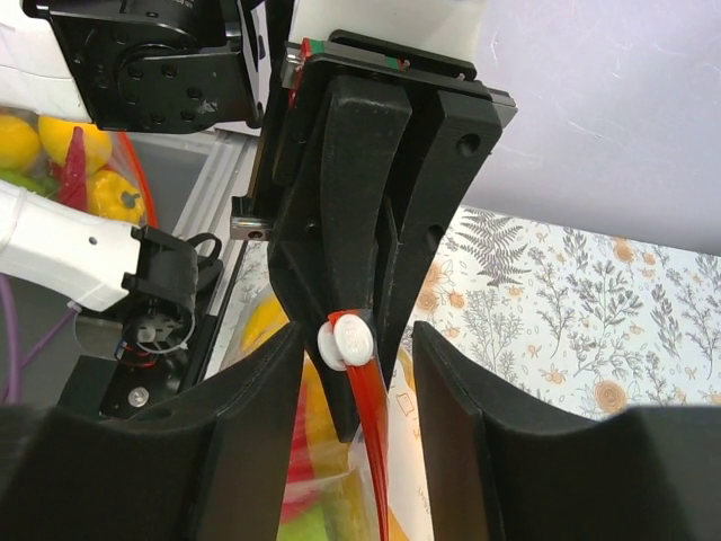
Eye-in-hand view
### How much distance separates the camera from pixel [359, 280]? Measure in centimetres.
About 14.4 cm.

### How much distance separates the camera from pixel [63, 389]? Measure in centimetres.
About 45.0 cm.

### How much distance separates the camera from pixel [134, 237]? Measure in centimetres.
About 36.6 cm.

